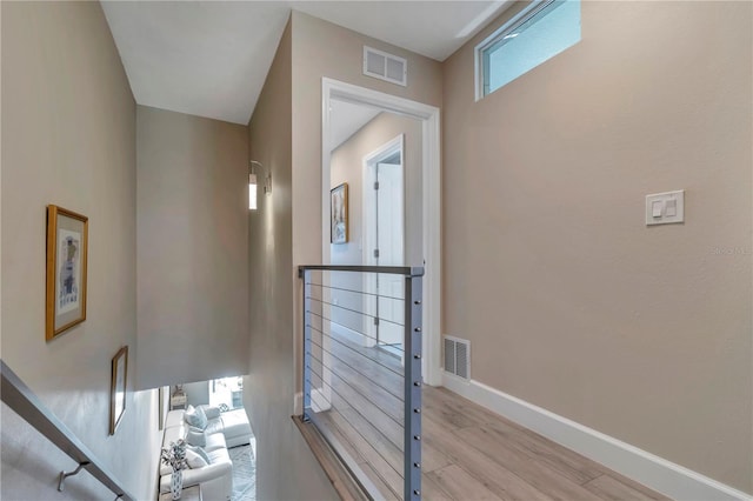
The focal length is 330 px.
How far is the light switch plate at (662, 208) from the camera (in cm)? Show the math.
Opposite edges: (645, 208), (684, 208)
Real size ≈ 16.9 cm
Size in pixels = 684 - 645 = 39 px
Depth = focal length * real size / size in pixels = 330 * 16.9 / 39 = 143.0 cm
